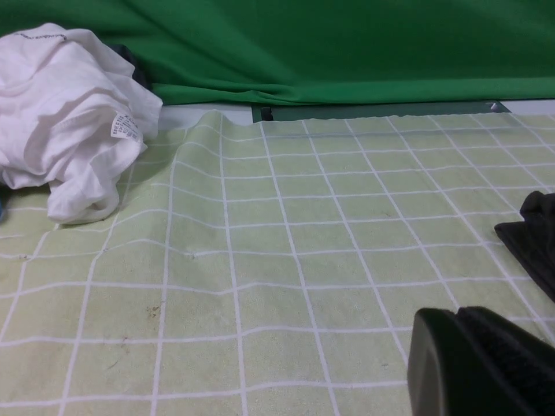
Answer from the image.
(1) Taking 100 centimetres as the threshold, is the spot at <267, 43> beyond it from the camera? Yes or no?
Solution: No.
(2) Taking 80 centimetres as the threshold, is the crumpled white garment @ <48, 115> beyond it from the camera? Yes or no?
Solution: No.
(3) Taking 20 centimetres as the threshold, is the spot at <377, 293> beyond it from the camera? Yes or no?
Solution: Yes.
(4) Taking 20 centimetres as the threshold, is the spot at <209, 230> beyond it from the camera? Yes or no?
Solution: Yes.
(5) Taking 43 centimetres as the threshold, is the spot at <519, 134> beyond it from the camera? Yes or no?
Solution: Yes.
